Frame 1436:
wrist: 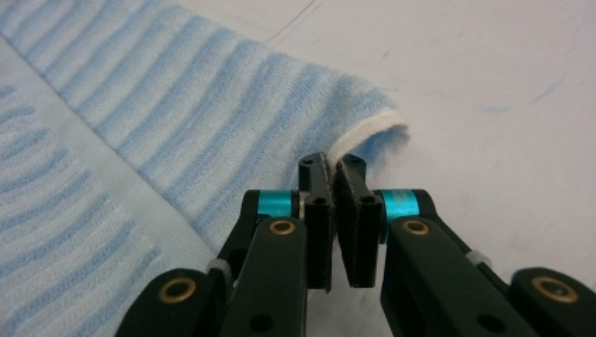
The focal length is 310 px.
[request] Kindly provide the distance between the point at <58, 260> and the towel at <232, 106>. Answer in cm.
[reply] 9 cm.
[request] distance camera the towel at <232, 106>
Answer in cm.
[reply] 13 cm.
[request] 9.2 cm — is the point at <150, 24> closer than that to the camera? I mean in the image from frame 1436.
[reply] Nope.
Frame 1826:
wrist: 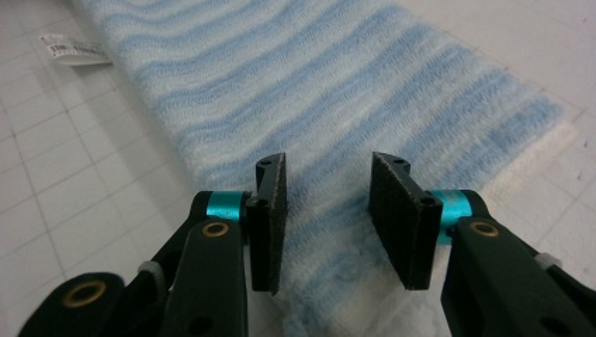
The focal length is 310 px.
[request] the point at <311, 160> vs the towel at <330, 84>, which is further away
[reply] The towel at <330, 84>.
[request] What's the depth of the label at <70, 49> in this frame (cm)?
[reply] 16 cm.
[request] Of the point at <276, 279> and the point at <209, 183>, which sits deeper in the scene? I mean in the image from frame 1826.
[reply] The point at <209, 183>.
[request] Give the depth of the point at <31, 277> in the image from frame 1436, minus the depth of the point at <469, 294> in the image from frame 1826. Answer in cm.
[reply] 6 cm.
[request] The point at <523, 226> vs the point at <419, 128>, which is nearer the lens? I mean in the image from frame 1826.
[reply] The point at <523, 226>.
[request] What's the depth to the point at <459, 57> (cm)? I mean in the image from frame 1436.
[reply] 15 cm.
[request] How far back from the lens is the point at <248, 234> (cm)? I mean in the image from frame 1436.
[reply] 8 cm.
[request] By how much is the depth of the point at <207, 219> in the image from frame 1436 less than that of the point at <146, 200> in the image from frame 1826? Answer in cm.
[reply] 2 cm.
